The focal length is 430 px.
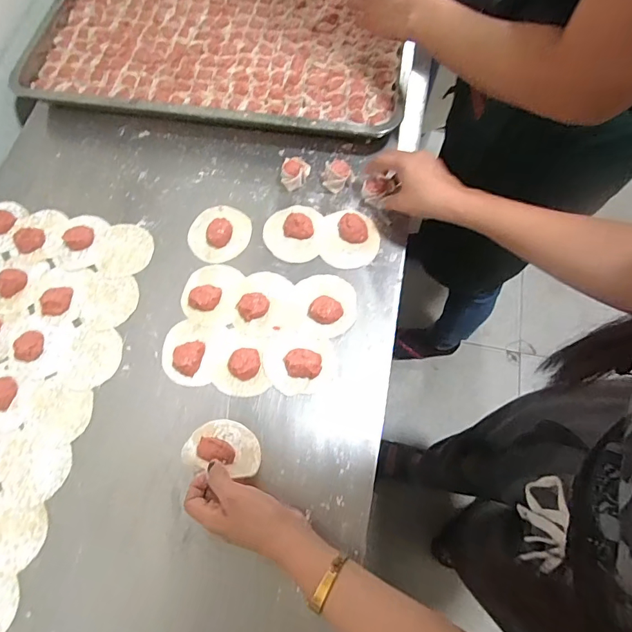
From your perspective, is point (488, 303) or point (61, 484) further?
point (488, 303)

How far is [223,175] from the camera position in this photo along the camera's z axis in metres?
0.599

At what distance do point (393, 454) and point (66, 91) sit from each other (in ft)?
3.542

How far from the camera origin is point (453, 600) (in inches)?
41.47

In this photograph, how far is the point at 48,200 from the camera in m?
0.581

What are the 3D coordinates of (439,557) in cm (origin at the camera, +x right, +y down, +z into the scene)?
(29.8, 58.9, 110.3)

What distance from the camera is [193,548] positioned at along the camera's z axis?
17.41 inches

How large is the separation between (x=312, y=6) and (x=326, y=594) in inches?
30.23

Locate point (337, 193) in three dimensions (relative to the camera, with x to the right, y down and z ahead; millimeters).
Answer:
(29, -166, 577)

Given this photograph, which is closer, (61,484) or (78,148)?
(61,484)

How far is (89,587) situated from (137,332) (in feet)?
0.871

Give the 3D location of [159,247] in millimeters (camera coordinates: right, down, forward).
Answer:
(-209, -91, 558)

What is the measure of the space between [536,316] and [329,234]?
93.7 centimetres

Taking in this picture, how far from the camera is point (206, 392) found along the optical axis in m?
0.494

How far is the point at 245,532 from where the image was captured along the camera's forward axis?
379 mm

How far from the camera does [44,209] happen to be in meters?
0.578

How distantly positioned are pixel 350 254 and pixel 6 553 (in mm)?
498

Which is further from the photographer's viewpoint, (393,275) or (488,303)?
(488,303)

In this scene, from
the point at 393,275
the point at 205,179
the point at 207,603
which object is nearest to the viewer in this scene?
the point at 207,603

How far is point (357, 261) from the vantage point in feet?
1.796

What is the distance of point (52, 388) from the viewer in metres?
0.497

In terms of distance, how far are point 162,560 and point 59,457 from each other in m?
0.160

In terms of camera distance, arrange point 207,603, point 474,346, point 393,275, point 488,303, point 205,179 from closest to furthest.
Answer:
point 207,603 < point 393,275 < point 205,179 < point 488,303 < point 474,346
